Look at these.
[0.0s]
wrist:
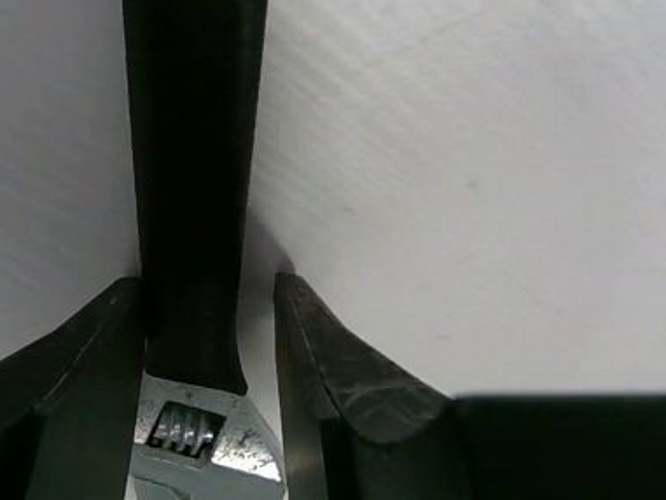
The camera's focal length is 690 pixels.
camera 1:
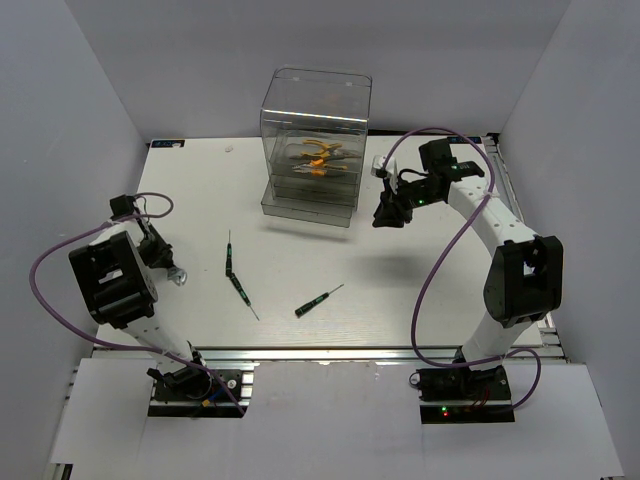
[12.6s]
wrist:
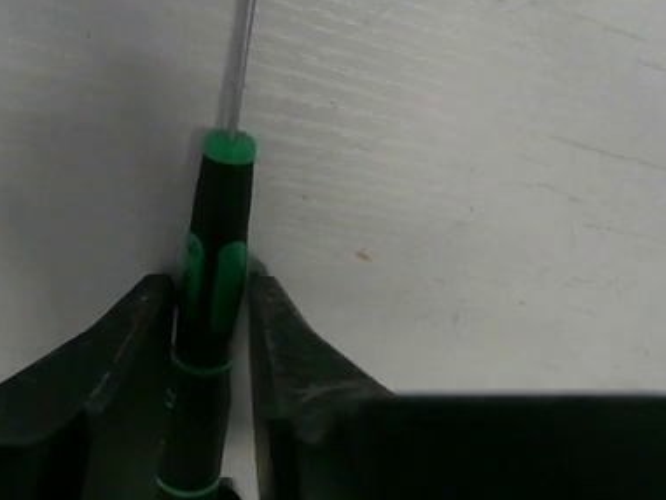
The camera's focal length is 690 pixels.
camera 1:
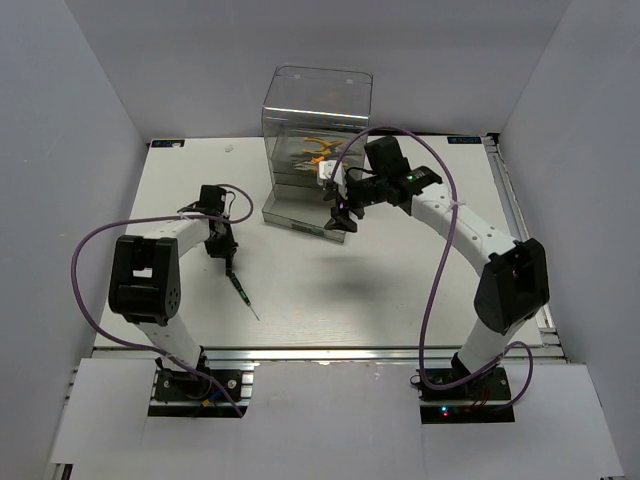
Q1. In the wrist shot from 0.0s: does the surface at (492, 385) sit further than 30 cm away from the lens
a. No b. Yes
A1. a. No

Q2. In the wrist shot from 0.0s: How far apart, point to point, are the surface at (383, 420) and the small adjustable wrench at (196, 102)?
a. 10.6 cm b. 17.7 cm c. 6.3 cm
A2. c. 6.3 cm

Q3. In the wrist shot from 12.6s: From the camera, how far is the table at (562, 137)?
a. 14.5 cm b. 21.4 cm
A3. a. 14.5 cm

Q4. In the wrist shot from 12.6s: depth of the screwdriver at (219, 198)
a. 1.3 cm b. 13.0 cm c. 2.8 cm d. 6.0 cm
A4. b. 13.0 cm

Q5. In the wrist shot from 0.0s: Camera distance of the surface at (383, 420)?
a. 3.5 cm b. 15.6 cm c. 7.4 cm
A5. c. 7.4 cm

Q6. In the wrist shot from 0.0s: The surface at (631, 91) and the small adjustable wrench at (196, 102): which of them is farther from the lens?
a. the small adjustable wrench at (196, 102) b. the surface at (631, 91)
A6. b. the surface at (631, 91)

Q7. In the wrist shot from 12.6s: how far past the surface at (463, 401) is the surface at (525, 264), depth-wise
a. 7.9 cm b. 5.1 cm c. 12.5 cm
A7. c. 12.5 cm

